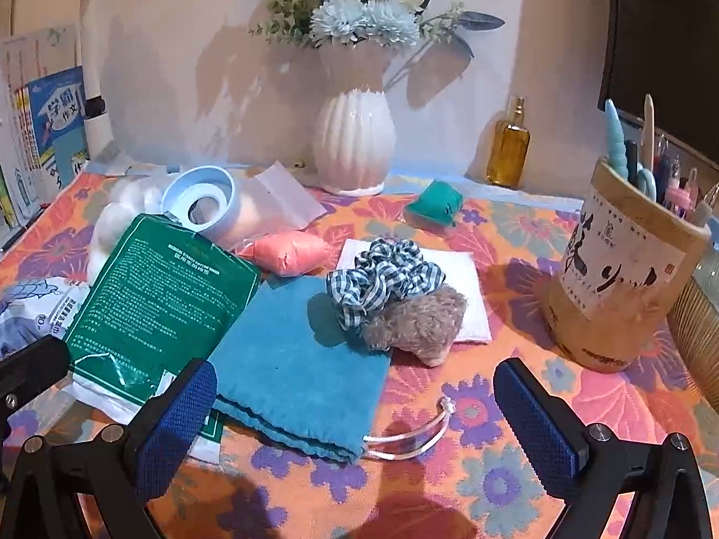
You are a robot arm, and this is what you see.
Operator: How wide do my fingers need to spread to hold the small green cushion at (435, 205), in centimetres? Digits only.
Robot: 3.9
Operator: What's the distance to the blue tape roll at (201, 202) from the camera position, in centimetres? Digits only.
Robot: 26.0
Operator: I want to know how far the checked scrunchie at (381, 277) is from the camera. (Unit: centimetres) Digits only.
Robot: 17.8
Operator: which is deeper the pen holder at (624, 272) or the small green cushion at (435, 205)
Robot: small green cushion
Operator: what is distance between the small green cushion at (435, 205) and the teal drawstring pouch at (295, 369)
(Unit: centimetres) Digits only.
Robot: 20.2
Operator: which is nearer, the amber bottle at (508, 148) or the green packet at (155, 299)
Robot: green packet
